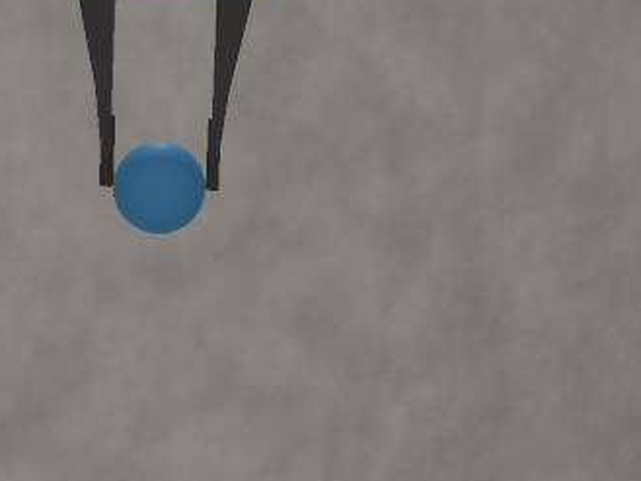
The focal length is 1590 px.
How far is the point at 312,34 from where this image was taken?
3.586 ft

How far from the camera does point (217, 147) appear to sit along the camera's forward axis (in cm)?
95.6

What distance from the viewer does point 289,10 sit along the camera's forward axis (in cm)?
107.7

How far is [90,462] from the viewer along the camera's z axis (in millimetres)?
1074

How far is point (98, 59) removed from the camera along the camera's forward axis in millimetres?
939

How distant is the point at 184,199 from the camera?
94.3 cm
